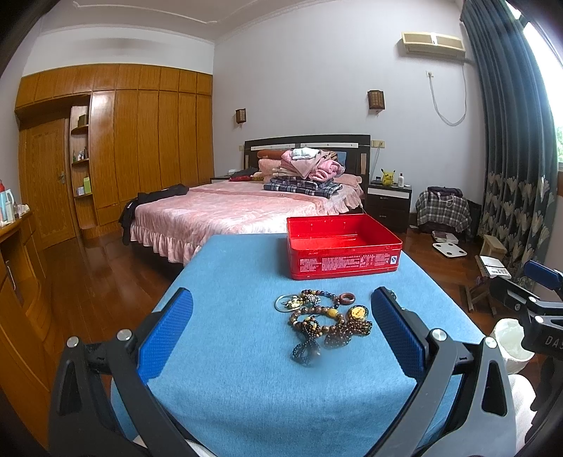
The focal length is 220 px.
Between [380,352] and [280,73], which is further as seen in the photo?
[280,73]

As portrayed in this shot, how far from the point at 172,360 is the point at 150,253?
1.98 meters

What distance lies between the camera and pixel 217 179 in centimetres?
343.1

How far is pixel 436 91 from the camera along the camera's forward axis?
1.61 meters

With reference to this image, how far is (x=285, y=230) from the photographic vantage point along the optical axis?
1.10 meters

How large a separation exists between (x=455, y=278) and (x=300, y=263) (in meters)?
1.46

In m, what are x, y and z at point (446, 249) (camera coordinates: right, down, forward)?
(1.492, 0.169, 1.560)

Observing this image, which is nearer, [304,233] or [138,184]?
[304,233]

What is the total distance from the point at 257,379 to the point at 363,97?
9.276ft

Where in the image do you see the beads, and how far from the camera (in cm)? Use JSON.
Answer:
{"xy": [319, 329], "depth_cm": 28.5}

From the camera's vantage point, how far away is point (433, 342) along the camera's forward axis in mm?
58

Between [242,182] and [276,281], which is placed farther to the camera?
[242,182]

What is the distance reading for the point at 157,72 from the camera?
2294 millimetres

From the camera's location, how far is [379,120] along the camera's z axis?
2.15 m

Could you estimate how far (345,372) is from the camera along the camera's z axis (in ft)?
0.71

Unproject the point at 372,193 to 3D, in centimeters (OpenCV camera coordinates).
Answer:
(93.6, -38.6, 209.9)

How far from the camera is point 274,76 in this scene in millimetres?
2640

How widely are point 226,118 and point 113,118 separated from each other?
1.96 m
